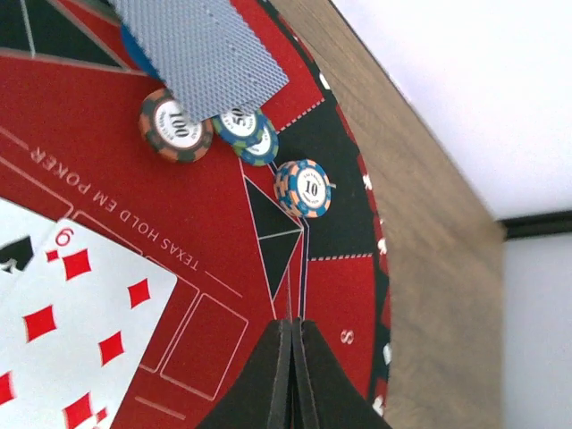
Prompt: how far away is point (370, 400) from the camera in this shot
(in mm) Digits only.
Response: 265

Prompt: Guess how far point (333, 144) is from the lens. (in mm) Digits only.
Response: 294

Prompt: how far between point (317, 158) and point (372, 341)
(in mm) Digits only.
Response: 153

Prompt: I want the one farther from the camera, point (372, 341) or point (147, 164).
Response: point (372, 341)

Prompt: Which is farther from the spot the photo was taken from, point (317, 158) or point (136, 79)?
Response: point (317, 158)

Prompt: depth from camera for point (391, 174)
(in mm) Digits only.
Response: 351

